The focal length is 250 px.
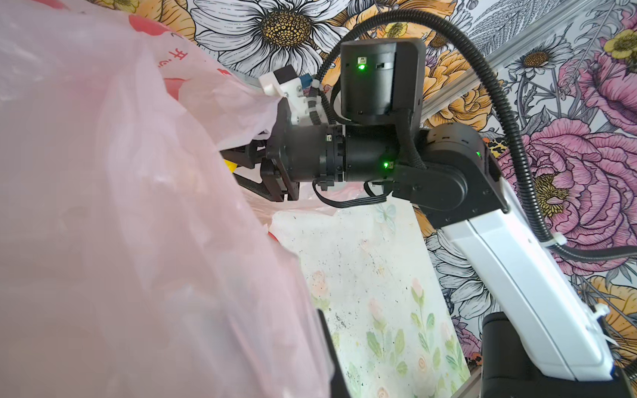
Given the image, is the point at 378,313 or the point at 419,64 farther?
the point at 378,313

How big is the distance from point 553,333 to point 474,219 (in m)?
0.115

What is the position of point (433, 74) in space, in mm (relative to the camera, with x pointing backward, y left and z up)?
(-744, -344, 350)

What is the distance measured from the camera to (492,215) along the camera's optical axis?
0.206 m

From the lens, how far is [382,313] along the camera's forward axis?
572 mm

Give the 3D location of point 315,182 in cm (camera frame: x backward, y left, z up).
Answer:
(-25.8, 0.4, 1.6)

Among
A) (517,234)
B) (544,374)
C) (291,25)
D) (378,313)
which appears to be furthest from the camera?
(378,313)

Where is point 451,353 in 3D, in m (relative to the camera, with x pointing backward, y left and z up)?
(-0.688, -0.343, -0.371)

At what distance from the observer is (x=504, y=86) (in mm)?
719

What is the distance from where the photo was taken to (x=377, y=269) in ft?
2.013

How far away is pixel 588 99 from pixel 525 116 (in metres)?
0.115

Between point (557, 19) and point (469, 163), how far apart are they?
75.3 cm

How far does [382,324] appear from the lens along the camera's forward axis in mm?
561

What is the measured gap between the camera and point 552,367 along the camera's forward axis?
237mm

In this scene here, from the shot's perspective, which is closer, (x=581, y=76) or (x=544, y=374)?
(x=544, y=374)

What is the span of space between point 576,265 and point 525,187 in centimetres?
62.4

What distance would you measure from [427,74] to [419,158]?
25.81 inches

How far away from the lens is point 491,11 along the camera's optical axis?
0.584m

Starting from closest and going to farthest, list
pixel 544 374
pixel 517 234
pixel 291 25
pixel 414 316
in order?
pixel 517 234
pixel 544 374
pixel 291 25
pixel 414 316

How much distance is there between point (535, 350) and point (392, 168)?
0.644ft

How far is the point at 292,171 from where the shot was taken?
250 millimetres

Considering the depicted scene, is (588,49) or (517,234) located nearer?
(517,234)

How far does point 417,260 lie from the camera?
739 mm
